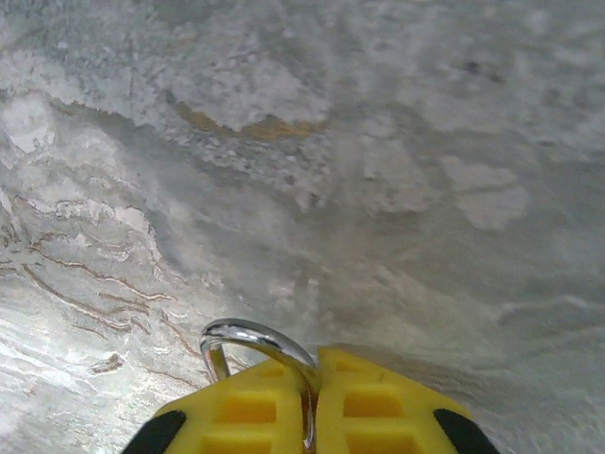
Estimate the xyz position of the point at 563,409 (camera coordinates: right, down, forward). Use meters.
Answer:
(0.054, 0.038, 0.077)

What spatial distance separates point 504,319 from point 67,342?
0.161 m

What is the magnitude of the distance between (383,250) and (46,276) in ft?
0.425

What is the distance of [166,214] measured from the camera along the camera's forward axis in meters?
0.102

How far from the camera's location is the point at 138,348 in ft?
0.440

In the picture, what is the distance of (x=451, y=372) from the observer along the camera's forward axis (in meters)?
0.084

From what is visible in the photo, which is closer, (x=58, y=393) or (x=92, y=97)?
(x=92, y=97)

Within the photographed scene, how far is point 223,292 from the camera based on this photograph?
105mm

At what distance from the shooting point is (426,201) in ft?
0.236

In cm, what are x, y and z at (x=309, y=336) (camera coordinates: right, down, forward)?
(0.2, 2.9, 9.8)

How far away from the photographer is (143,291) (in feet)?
0.393

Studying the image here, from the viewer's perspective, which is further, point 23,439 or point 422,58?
point 23,439

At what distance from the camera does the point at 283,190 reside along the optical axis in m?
0.084

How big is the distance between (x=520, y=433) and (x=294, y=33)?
0.323 feet

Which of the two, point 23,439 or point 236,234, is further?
point 23,439

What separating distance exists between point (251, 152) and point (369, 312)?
4.6 centimetres

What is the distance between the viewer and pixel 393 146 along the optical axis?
0.071 m
